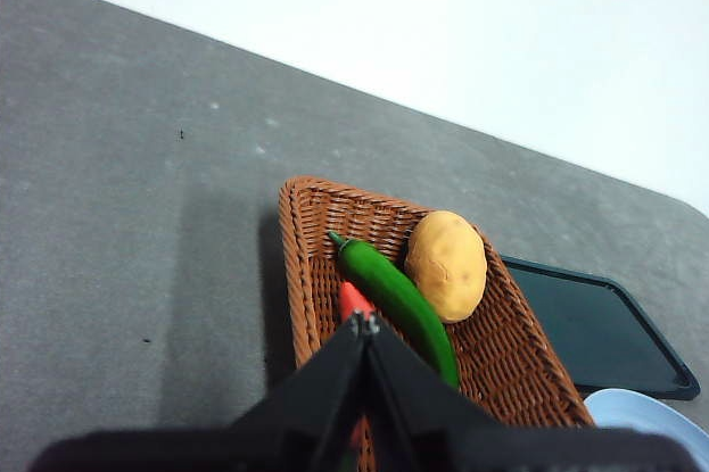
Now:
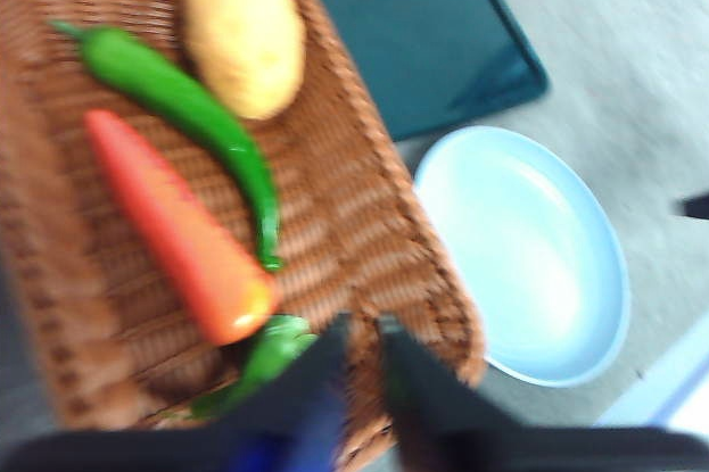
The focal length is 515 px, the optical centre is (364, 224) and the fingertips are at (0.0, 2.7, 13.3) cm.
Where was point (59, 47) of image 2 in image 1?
[328, 251]
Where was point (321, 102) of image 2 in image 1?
[497, 320]
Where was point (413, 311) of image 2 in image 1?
out of view
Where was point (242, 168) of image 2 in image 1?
[434, 344]
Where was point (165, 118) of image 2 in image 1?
[383, 309]
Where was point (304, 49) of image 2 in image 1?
[487, 279]
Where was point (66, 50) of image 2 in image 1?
[331, 253]
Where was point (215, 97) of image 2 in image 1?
[423, 297]
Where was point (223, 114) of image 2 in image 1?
[427, 306]
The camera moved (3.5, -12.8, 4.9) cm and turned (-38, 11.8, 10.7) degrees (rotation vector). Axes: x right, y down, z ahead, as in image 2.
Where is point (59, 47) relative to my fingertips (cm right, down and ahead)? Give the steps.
In image 1: (328, 251)
Lens distortion: small
Without the rotation = (328, 251) rotated by (38, -11.8, -10.7) degrees = (163, -122)
Disparity in y = -122 - 47 = -169 px
Pixels from centre = -122 - 224 = -346 px
Depth = (focal length * move down - pixels from centre * move ahead) / disparity = (515 * (-12.8) - (-346) * 4.9) / (-169) = (-6592 - (-1695.4)) / (-169) = -4896.6 / (-169) = 29.0 cm
Right of the camera = (x - centre x) * depth / focal length = (59 - 364) * 29.0 / 515 = -17.2 cm
Down from the camera = (y - centre y) * depth / focal length = (47 - 224) * 29.0 / 515 = -10.0 cm
From the fingertips = (right, down, depth) - fingertips = (-17.2, -10.0, 29.0) - (0.0, 2.7, 13.3) = (-17.2, -12.7, 15.7) cm
Between the fingers? no
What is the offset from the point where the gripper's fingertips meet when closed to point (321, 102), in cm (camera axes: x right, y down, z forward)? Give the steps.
In image 1: (497, 320)
Lens distortion: small
Without the rotation = (497, 320) rotated by (38, -11.8, -10.7) degrees = (375, -60)
Disparity in y = -60 - 102 = -162 px
Pixels from centre = -60 - 224 = -284 px
Depth = (focal length * move down - pixels from centre * move ahead) / disparity = (515 * (-12.8) - (-284) * 4.9) / (-162) = (-6592 - (-1391.6)) / (-162) = -5200.4 / (-162) = 32.1 cm
Right of the camera = (x - centre x) * depth / focal length = (321 - 364) * 32.1 / 515 = -2.7 cm
Down from the camera = (y - centre y) * depth / focal length = (102 - 224) * 32.1 / 515 = -7.6 cm
From the fingertips = (right, down, depth) - fingertips = (-2.7, -7.6, 32.1) - (0.0, 2.7, 13.3) = (-2.7, -10.3, 18.8) cm
Between the fingers? no
